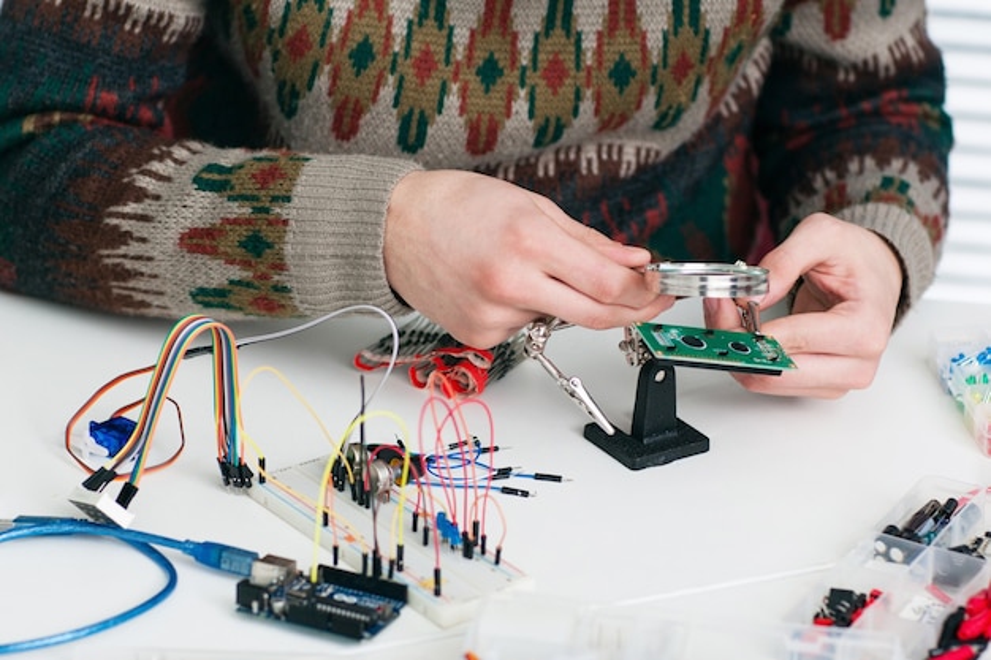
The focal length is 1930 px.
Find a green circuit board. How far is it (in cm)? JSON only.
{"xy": [714, 348], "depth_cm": 93.6}
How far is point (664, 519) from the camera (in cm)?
87.8
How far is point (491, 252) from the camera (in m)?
0.922
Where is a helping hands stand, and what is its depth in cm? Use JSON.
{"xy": [651, 424], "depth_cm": 93.9}
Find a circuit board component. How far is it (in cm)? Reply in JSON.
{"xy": [322, 599], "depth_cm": 79.1}
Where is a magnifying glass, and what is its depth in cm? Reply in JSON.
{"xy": [706, 279], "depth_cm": 88.5}
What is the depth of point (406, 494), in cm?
87.6
